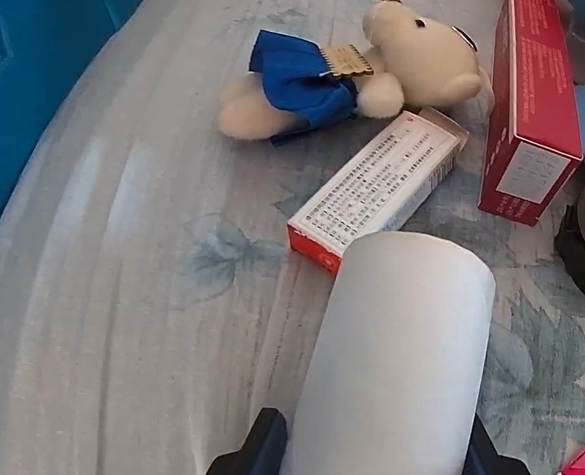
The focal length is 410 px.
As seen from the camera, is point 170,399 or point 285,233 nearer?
point 170,399

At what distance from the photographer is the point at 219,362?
0.15 m

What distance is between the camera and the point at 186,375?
0.15 m

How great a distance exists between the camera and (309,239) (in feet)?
0.50

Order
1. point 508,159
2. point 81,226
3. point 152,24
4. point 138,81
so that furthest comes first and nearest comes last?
point 152,24 → point 138,81 → point 81,226 → point 508,159

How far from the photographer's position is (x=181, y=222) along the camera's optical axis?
0.596ft

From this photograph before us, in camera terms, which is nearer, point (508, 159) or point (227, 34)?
point (508, 159)

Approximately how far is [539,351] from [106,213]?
0.20 metres

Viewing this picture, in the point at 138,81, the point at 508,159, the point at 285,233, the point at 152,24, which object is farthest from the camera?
the point at 152,24

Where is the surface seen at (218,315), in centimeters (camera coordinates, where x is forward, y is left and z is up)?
(15.6, 2.9, -2.9)

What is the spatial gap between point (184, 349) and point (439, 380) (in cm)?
10.0

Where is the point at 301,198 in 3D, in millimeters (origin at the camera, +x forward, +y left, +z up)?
(179, -4, 17)

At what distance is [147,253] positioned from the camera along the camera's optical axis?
0.577ft

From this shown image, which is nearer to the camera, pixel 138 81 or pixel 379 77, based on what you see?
pixel 379 77

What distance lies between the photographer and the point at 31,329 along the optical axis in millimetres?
166

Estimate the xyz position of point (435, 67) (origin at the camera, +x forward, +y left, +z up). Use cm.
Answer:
(16.3, -5.9, 7.8)

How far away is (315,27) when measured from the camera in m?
0.26

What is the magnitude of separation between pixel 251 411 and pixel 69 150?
195 mm

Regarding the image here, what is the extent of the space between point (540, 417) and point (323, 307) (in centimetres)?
9.2

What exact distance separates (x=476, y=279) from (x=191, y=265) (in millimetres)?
114

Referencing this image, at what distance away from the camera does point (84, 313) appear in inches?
6.50

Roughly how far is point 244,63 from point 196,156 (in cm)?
8.0

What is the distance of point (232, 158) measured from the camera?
19.7cm
